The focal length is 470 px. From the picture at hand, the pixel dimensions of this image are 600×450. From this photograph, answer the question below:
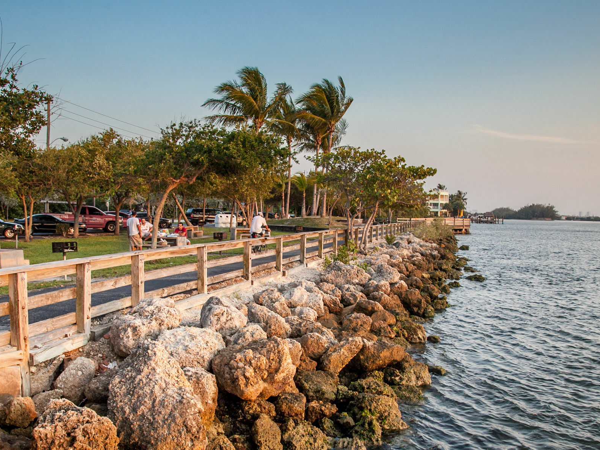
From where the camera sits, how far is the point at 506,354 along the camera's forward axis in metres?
10.2

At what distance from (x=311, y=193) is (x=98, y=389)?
54119 mm

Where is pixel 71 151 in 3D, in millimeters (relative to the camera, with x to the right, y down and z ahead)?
(-12684, -4088, 25166)

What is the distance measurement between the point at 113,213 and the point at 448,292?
83.2 feet

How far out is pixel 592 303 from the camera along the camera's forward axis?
1680 cm

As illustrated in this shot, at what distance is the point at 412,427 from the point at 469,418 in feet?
3.52

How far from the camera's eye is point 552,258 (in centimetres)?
3480

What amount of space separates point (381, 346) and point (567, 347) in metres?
5.84

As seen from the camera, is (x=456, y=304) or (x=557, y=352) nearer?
(x=557, y=352)

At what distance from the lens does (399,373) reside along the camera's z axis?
764cm

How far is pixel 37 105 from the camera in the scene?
1080 centimetres

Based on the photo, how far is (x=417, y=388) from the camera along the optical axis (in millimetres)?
7606

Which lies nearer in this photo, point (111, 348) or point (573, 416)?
point (111, 348)

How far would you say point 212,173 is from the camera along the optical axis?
64.9 ft

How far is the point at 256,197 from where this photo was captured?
31.6 metres

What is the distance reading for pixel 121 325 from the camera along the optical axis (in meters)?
5.90

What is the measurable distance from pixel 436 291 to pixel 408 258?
18.8 ft

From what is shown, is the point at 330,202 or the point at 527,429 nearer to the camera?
the point at 527,429

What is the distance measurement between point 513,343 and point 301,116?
28785 millimetres

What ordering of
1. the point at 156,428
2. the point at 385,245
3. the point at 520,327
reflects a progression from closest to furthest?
the point at 156,428 < the point at 520,327 < the point at 385,245

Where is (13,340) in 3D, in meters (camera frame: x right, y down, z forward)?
(-3.03, 1.22, 4.76)

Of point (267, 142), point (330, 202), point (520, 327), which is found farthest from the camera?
point (330, 202)

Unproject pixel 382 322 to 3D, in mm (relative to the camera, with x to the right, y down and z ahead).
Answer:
(1676, 2000, 9684)
